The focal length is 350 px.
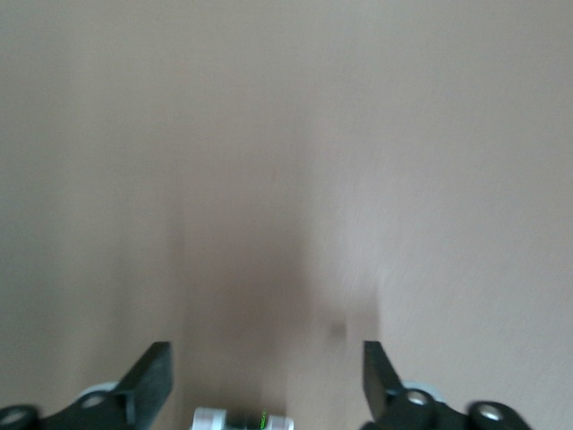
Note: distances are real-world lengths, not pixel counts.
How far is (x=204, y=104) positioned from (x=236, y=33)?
0.143 ft

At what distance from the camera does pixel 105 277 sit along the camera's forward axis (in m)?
0.184

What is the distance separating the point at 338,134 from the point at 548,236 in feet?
0.400

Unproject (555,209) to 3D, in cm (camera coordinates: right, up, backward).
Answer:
(14.0, 0.5, -18.1)

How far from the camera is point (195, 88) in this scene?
0.189 meters

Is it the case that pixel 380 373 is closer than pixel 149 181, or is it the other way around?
pixel 380 373

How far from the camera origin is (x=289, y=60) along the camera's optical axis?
189 mm

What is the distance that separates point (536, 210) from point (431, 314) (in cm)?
7.8

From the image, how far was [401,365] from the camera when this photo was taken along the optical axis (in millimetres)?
178

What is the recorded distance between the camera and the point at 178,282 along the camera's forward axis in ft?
0.600

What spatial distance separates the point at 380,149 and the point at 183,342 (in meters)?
0.146

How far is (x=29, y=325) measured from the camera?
0.183 meters

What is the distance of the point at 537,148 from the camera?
0.600ft

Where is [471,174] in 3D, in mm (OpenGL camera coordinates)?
(97, 24, -183)

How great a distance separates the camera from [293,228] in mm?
183

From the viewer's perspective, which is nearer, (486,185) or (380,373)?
(380,373)

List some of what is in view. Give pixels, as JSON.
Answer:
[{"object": "jeep", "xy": [243, 419]}]
